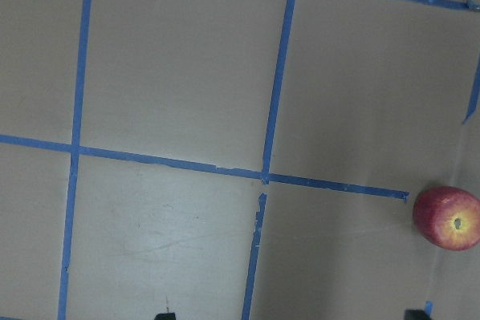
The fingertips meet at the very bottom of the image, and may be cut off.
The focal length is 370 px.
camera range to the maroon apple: 16.4 inches
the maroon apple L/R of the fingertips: Right
